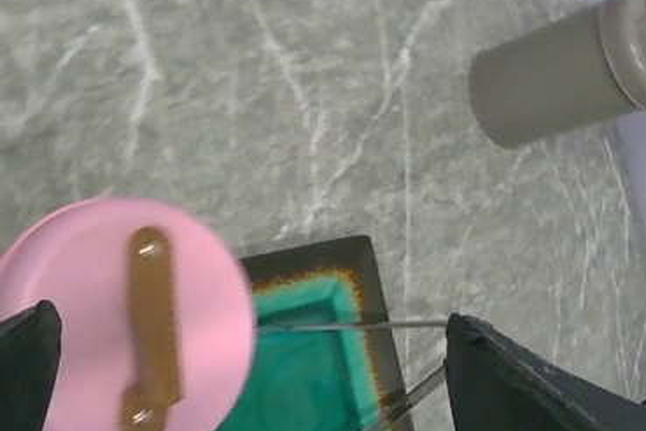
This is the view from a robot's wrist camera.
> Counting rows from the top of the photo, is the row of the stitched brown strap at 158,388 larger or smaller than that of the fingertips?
The row number is larger for the stitched brown strap at 158,388.
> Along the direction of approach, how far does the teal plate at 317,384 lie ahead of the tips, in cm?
It's 15.9 cm.
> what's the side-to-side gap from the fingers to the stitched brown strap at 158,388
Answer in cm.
Maybe 3.9 cm left.
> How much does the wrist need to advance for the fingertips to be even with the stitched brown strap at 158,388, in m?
I'd say 0.038 m.
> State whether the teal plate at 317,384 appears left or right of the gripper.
Right for the teal plate at 317,384.
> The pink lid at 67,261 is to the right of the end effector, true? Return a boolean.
false
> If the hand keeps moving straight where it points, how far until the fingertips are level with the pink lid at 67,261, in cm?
Approx. 7.0 cm.
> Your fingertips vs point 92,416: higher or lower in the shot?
In the shot, the fingertips appear higher than point 92,416.
